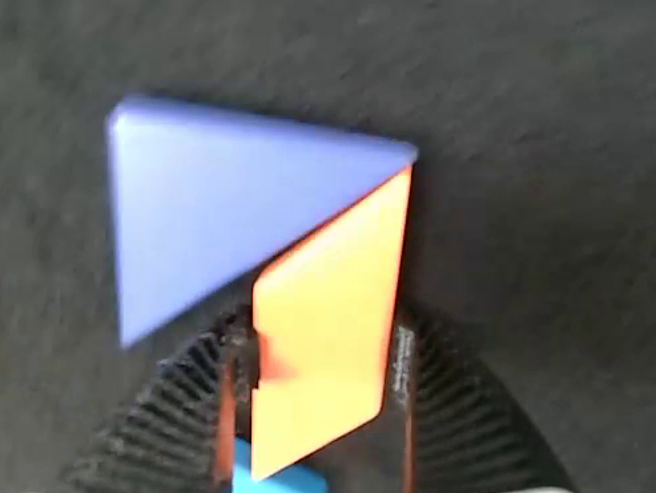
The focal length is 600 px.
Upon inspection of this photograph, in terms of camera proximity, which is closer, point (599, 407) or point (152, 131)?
point (152, 131)

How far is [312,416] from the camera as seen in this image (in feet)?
0.41

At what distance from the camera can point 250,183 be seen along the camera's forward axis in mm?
100

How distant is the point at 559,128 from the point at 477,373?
44 mm

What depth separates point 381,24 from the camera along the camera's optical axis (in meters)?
0.10

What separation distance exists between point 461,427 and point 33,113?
8.8 centimetres

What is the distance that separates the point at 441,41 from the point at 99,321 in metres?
0.09

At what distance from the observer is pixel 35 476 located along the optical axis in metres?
0.15

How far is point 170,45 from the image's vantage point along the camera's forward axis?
98mm

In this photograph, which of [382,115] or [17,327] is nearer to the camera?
[382,115]

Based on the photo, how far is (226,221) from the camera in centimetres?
10.4

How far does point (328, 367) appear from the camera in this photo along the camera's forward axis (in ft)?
0.39

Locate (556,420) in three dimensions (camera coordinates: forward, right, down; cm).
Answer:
(13.6, 5.2, 3.9)

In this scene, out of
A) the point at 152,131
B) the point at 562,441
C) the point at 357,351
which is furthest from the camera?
the point at 562,441

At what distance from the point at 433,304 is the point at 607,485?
71mm

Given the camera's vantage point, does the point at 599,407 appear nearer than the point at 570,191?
No

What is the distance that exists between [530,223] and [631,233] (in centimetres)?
1.9

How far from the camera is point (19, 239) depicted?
4.67 inches

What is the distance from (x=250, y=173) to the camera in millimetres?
99

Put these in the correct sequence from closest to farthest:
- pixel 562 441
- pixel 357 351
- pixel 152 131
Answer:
1. pixel 152 131
2. pixel 357 351
3. pixel 562 441

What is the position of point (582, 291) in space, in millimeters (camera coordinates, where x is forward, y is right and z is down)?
(118, 50, 9)

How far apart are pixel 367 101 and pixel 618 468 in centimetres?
10.8

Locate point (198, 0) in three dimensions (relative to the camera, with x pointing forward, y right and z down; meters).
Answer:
(0.094, -0.020, -0.038)
